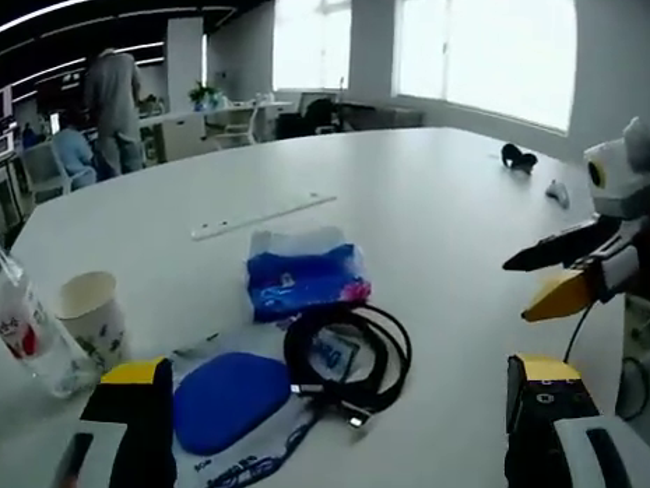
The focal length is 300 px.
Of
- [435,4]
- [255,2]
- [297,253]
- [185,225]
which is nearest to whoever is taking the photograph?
[297,253]

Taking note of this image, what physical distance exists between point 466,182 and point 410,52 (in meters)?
2.371

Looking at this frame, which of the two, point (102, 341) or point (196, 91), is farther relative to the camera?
point (196, 91)

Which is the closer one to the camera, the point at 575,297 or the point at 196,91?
the point at 575,297

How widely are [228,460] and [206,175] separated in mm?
705

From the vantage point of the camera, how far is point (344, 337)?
0.902 feet

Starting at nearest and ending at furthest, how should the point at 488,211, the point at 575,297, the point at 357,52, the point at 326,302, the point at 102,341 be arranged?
the point at 575,297 → the point at 102,341 → the point at 326,302 → the point at 488,211 → the point at 357,52

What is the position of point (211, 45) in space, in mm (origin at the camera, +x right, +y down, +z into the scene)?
(-2581, -4436, 5208)

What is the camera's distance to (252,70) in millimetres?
4390

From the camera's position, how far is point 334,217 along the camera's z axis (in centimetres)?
51.0

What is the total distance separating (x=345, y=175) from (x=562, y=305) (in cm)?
62.6

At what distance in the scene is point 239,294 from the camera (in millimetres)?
332

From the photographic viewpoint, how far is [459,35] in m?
1.896

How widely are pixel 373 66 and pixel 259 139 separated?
1.427 metres

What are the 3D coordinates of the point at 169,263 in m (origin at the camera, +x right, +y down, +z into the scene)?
(-0.220, 0.029, 0.378)

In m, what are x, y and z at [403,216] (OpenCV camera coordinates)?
(0.142, -0.050, 0.524)

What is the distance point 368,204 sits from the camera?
0.560 meters

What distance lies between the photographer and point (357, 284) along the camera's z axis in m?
0.322

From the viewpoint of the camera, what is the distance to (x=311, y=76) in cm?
347.9

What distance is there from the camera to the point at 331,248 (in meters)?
0.347

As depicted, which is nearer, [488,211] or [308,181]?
[488,211]

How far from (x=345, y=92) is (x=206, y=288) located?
3.330 m

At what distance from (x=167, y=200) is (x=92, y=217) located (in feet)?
0.624
